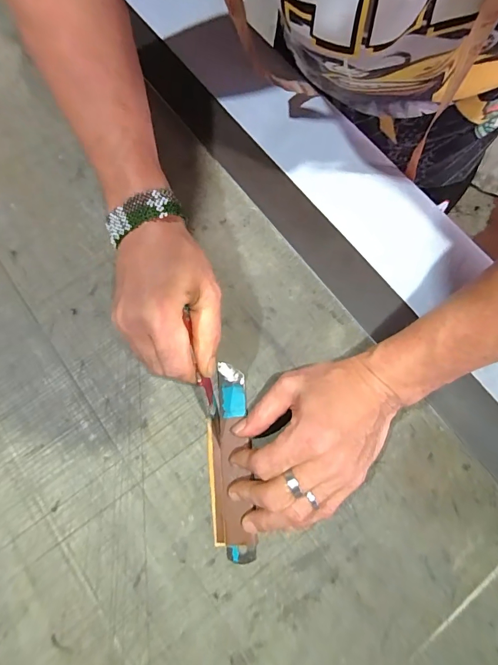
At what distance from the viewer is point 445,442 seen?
0.314 meters

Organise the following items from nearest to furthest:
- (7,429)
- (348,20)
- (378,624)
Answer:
(348,20) → (378,624) → (7,429)

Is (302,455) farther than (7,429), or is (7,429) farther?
(7,429)

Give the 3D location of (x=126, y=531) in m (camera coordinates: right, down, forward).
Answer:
(-0.101, 0.164, 0.307)

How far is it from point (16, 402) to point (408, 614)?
0.369 meters

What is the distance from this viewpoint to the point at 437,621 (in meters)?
0.281

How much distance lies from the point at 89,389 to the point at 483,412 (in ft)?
1.147

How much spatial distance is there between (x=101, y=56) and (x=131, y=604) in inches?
16.22

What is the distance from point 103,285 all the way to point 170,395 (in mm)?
129

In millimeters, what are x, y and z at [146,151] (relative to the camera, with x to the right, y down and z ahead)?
(-77, -136, 279)

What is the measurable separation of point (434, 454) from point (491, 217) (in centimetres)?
131.3

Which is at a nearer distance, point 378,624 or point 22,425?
point 378,624

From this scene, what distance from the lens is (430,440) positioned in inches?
12.44

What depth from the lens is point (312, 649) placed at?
0.914ft

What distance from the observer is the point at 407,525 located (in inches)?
11.77

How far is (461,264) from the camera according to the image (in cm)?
35.0

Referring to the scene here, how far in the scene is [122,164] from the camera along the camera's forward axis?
0.892 ft

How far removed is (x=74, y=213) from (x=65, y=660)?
388mm

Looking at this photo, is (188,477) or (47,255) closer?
(188,477)

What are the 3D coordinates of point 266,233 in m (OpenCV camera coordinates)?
(0.018, -0.101, 0.377)

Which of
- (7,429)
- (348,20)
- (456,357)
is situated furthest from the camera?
(7,429)

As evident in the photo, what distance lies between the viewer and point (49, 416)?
0.333 meters

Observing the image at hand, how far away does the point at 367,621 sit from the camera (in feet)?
0.930
